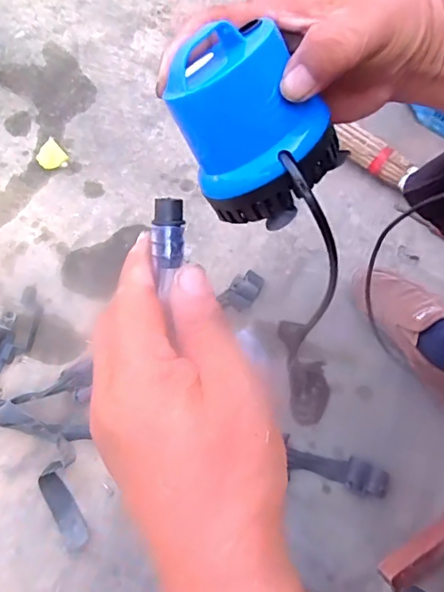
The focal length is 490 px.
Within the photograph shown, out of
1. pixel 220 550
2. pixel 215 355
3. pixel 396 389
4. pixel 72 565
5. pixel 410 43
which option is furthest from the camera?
pixel 396 389

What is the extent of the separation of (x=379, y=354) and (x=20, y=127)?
2.374 ft

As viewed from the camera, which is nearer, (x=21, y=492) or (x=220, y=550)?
(x=220, y=550)

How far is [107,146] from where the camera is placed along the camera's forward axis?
0.87 meters

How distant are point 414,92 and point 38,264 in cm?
61.5

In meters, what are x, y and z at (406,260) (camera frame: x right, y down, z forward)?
(0.292, -0.059, 0.824)

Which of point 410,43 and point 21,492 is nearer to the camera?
point 410,43

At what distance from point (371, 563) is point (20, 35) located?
3.510 feet

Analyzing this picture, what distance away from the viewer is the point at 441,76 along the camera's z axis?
28.9cm

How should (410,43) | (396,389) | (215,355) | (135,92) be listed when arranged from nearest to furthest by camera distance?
1. (215,355)
2. (410,43)
3. (396,389)
4. (135,92)

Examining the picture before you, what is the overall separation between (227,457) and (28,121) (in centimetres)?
85.0

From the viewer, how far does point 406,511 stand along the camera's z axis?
0.70 m

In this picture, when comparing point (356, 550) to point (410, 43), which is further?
point (356, 550)

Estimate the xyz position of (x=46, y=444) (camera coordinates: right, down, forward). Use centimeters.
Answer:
(-26.0, 21.7, 70.7)

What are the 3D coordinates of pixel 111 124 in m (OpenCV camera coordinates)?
(-0.205, -0.317, 0.880)

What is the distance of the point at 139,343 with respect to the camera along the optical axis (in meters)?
0.20

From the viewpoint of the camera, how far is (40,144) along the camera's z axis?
84.8cm

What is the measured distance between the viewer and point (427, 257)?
2.713 feet

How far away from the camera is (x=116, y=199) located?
0.83 m

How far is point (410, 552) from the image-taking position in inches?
26.61

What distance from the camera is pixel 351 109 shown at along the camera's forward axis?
0.30 metres

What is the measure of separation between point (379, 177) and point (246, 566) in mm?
764

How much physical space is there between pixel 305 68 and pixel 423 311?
0.57 meters
